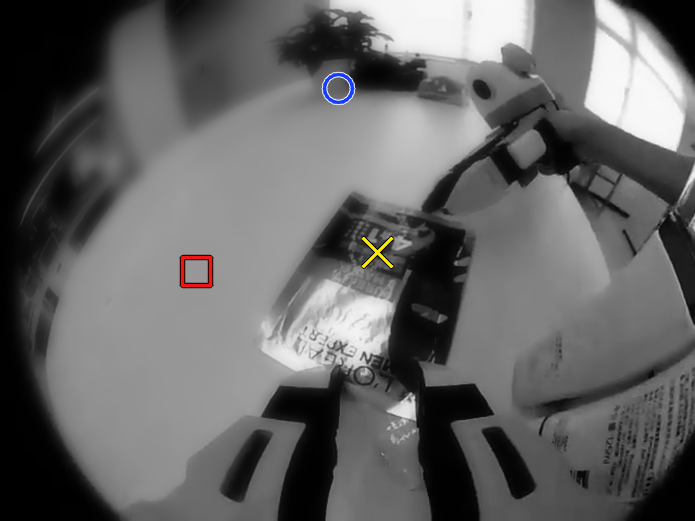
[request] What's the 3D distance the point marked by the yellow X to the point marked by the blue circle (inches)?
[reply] Approximately 29 in.
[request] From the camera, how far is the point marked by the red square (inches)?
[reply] Depth: 7 in.
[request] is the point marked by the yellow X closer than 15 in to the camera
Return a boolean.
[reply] True
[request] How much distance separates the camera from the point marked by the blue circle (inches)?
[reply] That's 23 in.
